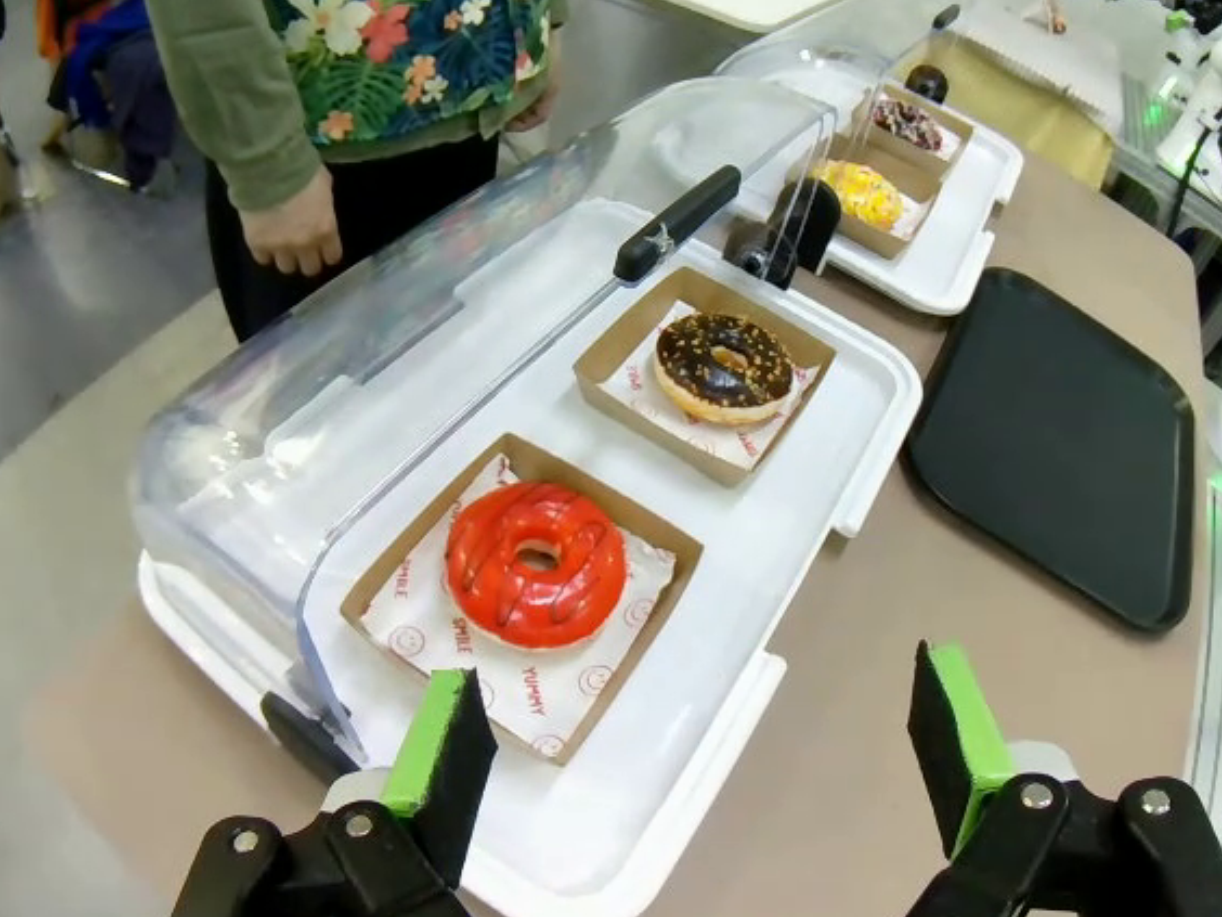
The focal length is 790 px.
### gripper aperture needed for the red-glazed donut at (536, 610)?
It's about 9.0 cm across.

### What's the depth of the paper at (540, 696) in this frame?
Somewhere near 37.6 cm.

